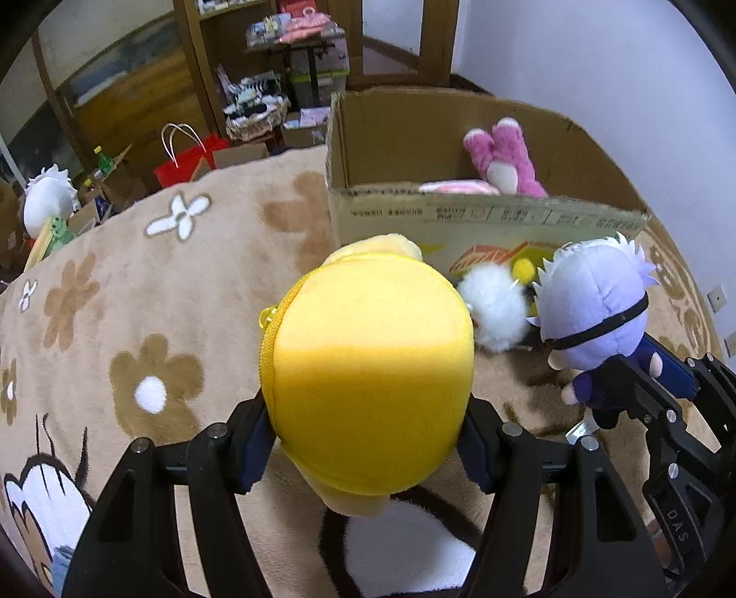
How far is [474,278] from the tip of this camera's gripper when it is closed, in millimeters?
97

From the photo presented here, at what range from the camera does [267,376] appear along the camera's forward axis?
90 mm

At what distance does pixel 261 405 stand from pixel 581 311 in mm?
144

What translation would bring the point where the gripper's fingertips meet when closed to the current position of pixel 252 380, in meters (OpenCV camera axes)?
(-0.080, 0.023, 0.058)

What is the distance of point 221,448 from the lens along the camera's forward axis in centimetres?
6.7

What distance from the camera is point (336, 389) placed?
0.276ft

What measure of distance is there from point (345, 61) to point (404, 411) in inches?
59.43

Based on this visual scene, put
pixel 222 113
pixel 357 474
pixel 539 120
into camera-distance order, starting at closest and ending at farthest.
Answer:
pixel 357 474
pixel 539 120
pixel 222 113

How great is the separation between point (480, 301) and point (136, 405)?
0.912 feet

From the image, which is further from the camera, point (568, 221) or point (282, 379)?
point (568, 221)

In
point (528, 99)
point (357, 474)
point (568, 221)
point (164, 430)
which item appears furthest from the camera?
point (528, 99)

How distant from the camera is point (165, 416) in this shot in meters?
0.170

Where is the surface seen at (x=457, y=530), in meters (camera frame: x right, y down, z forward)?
(0.062, 0.152, 0.134)

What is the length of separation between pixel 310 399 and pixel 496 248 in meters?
0.140

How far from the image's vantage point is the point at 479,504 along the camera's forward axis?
14.2cm

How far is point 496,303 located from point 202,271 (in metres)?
0.247

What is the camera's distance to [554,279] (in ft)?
0.410

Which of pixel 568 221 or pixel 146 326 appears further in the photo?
pixel 146 326

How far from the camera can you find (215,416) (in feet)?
0.572

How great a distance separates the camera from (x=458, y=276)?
0.190 m

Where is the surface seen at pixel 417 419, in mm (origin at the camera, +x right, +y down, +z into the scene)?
(17, 37, 82)

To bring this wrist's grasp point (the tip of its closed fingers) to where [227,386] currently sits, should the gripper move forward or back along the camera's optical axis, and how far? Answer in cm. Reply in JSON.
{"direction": "forward", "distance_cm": 5.6}

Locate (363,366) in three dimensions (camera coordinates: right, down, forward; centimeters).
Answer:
(0.0, 2.0, 8.5)

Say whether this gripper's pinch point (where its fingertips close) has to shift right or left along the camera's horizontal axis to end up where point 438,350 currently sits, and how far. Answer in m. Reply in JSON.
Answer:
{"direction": "right", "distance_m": 0.023}

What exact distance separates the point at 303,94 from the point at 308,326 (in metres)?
1.415

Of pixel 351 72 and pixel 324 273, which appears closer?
pixel 324 273

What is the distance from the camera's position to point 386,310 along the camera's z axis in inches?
3.56
